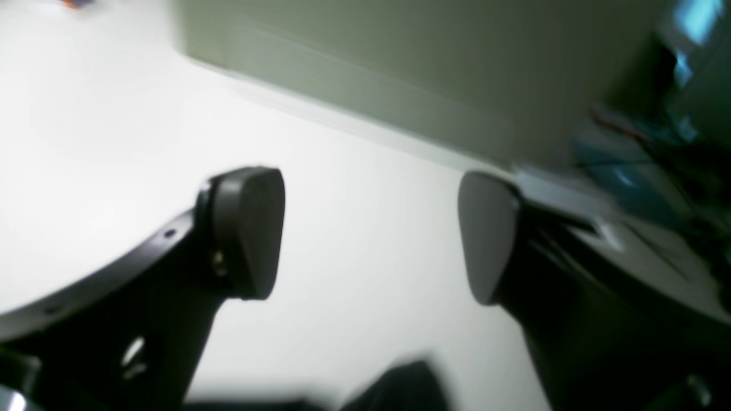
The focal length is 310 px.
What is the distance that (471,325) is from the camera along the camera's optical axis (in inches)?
13.56

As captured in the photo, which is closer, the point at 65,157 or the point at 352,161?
the point at 65,157

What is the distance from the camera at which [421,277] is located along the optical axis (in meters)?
0.363

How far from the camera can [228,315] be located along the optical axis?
0.877 feet

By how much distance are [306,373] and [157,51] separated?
488 millimetres

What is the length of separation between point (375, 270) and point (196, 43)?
420mm

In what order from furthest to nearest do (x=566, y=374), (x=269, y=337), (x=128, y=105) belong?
(x=128, y=105) > (x=269, y=337) > (x=566, y=374)

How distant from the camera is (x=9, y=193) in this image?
0.877ft

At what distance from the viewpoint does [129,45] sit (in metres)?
0.443

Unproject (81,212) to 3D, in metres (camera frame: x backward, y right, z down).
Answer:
(-0.278, -0.256, 0.006)

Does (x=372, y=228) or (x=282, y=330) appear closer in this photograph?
(x=282, y=330)

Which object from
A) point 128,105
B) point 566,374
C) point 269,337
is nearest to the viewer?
point 566,374

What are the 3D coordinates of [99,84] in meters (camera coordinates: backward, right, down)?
(-0.379, -0.327, -0.149)

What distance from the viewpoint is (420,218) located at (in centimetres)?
42.3

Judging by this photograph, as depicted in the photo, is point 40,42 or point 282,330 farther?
point 40,42

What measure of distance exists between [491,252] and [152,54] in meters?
0.548

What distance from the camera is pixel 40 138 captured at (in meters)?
0.308

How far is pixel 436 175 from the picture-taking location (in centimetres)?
49.6

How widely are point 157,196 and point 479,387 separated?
1.218 ft

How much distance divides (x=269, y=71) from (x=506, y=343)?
487 millimetres

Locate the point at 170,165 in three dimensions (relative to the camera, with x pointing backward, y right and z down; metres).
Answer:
(-0.342, -0.214, -0.044)

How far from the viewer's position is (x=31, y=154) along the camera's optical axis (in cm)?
29.5

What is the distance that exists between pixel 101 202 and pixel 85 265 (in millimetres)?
67
